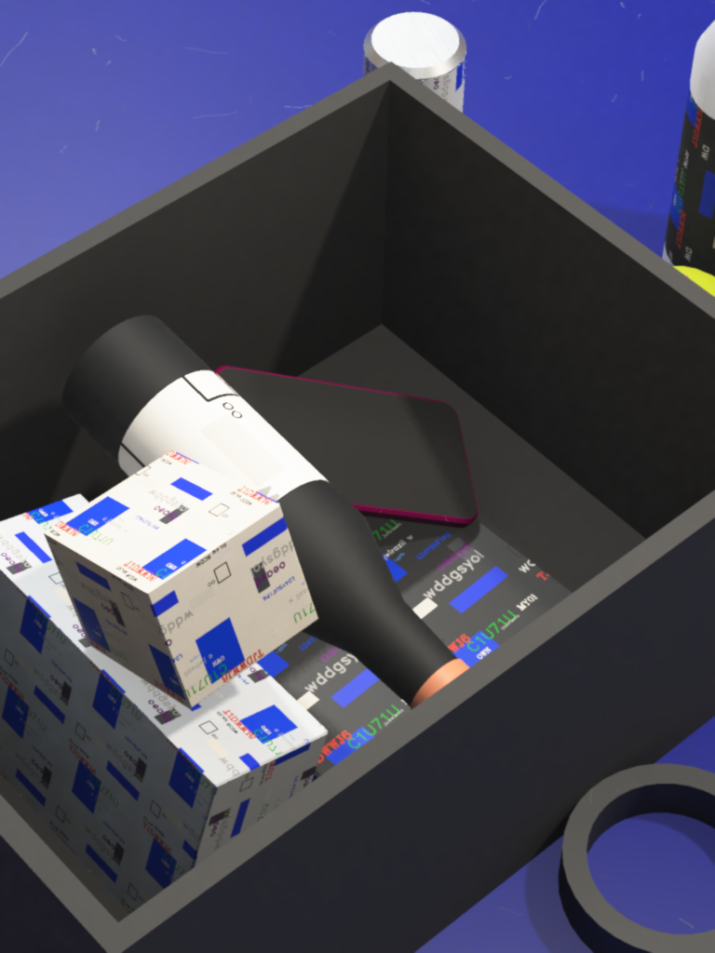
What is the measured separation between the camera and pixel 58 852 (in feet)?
3.391

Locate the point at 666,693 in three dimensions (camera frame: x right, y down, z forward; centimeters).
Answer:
(13.6, 9.6, 103.0)

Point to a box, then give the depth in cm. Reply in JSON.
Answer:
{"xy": [129, 737], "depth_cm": 95.6}

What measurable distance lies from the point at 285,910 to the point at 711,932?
0.205 m

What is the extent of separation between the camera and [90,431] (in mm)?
1043

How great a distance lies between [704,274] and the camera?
119.2cm

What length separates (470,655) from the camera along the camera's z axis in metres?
1.091

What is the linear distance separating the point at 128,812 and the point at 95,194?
461 mm

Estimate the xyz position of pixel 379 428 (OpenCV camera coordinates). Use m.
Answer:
(0.011, -0.023, 1.129)

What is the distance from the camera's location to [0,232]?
1297 mm

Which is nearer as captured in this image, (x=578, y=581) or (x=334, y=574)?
(x=334, y=574)

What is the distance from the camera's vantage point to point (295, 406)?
110.6cm

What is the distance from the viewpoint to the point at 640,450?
1.120 metres

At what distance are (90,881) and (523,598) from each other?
0.246 m

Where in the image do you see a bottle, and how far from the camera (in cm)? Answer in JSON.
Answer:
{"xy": [215, 428], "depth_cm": 101.1}

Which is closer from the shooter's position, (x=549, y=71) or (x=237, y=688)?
(x=237, y=688)

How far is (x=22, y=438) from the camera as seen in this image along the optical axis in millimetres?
1094

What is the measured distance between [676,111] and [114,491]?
557 mm

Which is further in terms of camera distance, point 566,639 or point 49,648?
point 49,648
